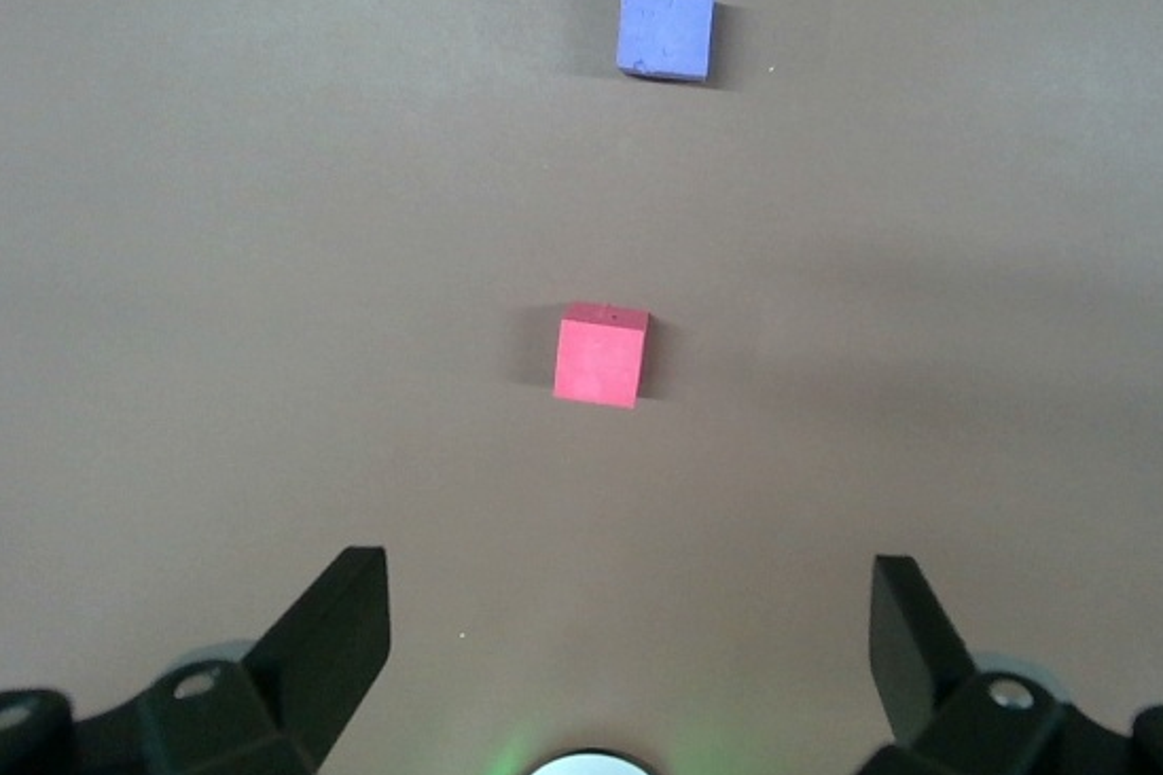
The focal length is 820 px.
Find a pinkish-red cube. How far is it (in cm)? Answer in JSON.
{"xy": [600, 358], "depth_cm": 59.3}
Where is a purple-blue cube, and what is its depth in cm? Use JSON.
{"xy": [666, 30], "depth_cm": 54.9}
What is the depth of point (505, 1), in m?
0.602
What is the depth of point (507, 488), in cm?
67.4
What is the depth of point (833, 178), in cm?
62.6
